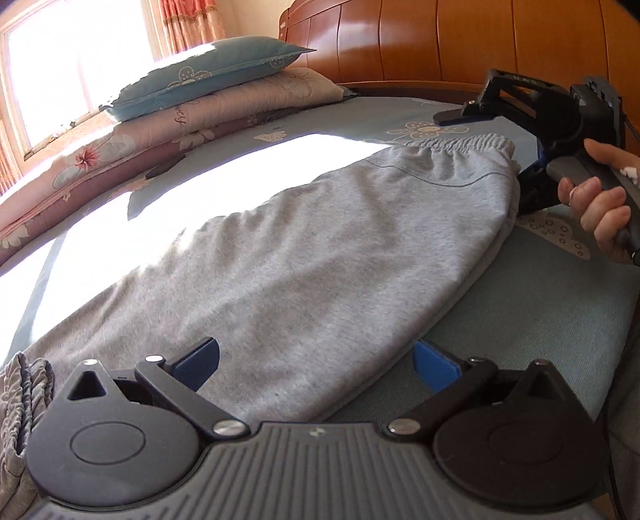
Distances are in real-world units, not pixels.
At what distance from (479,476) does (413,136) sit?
55.4 cm

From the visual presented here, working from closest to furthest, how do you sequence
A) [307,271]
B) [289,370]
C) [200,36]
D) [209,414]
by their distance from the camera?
[209,414]
[289,370]
[307,271]
[200,36]

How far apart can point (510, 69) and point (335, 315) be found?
31.17 inches

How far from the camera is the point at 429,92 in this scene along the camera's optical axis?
2.493 ft

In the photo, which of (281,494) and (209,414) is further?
(209,414)

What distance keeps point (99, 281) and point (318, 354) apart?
1.012ft

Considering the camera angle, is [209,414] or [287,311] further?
[287,311]

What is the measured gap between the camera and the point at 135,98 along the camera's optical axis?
66.2cm

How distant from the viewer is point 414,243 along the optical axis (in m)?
0.219

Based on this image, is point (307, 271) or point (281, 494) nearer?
point (281, 494)

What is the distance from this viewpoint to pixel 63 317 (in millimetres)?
254

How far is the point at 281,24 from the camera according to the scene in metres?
1.324

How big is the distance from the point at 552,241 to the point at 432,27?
0.841 m

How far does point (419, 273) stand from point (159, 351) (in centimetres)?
18.9

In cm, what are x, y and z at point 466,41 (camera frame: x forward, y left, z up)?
(56.6, -42.0, 64.2)

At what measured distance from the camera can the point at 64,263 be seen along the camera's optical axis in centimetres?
38.1

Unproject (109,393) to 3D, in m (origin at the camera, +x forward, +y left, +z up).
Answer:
(0.064, 0.058, -0.034)

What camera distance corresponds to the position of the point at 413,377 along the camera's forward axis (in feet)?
0.486

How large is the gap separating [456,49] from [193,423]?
96.8 centimetres

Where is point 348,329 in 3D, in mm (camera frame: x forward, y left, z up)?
(168, -18, -34)

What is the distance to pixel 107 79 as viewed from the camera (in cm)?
162.4

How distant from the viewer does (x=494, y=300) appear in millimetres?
178

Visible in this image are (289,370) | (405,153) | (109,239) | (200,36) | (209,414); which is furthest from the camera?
(200,36)
